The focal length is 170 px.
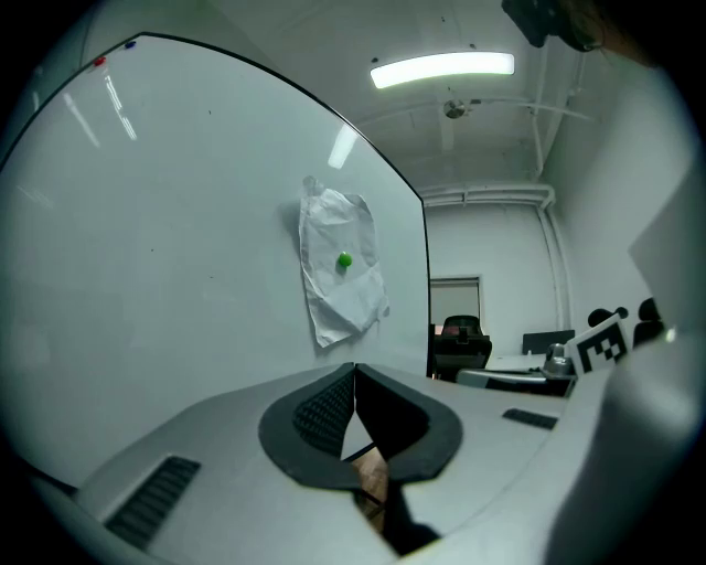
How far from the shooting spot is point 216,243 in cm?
18.0

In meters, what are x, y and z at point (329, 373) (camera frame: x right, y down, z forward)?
(-0.013, 0.053, 0.089)

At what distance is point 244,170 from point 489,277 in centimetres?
234.7

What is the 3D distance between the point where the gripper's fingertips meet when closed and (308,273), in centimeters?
20.2

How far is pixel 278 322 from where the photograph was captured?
9.12 inches

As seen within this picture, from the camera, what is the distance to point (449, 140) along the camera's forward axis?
4.893ft

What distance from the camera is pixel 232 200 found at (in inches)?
7.66

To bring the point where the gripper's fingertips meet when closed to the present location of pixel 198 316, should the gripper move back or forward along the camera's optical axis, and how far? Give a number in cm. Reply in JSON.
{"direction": "forward", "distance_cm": 4.7}

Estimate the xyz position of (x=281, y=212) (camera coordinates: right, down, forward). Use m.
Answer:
(-0.117, -0.116, 0.253)

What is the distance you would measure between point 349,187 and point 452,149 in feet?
7.558

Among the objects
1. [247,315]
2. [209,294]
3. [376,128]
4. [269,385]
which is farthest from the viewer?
[376,128]

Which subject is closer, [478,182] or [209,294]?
[209,294]

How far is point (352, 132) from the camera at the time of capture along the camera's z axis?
0.393m

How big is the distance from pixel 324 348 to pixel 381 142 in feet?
7.904

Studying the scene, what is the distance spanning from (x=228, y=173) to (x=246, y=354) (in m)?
0.264

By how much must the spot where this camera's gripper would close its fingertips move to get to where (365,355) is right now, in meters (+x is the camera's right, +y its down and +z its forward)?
(0.021, 0.110, 0.238)

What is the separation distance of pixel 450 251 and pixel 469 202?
671 millimetres

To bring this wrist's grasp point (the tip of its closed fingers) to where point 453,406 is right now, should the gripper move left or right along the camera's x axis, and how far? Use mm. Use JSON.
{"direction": "right", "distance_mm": 33}

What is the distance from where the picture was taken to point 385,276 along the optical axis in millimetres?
419

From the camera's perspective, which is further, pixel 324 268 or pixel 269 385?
pixel 324 268

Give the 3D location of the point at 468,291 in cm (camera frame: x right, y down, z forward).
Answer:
(143.3, 12.4, 181.8)

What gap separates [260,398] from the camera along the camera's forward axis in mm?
58

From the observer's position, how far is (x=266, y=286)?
226mm

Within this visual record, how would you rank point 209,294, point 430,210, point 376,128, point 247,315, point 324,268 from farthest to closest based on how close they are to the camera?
1. point 430,210
2. point 376,128
3. point 324,268
4. point 247,315
5. point 209,294

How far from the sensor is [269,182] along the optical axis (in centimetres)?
23.7

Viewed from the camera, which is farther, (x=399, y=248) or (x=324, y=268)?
(x=399, y=248)

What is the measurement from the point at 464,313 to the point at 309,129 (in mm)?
2238
